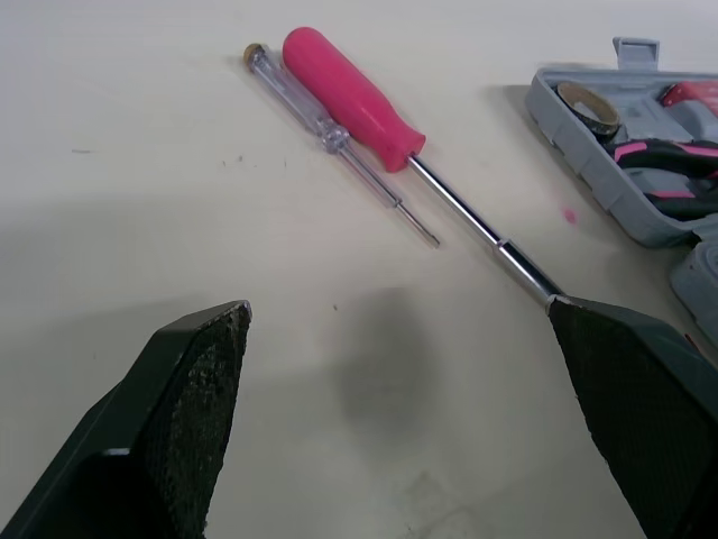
(1) Which of pixel [615, 447] and pixel [440, 272] is at the front, depth-wise? Return JSON.
Solution: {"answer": "pixel [615, 447]"}
(2) Which of pixel [452, 503] and pixel [254, 111] is at the front, depth-wise? Return JSON.
Solution: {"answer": "pixel [452, 503]"}
(3) Which of pixel [140, 377] and pixel [286, 54] is at the front, depth-wise? Return JSON.
Solution: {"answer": "pixel [140, 377]"}
(4) How far is pixel [467, 285] from me, looking through this camera (cm)? Return JSON.
Solution: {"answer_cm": 16}
(5) Pixel [440, 272] to pixel [452, 503], how far (cm)? Return JSON.
Solution: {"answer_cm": 8}
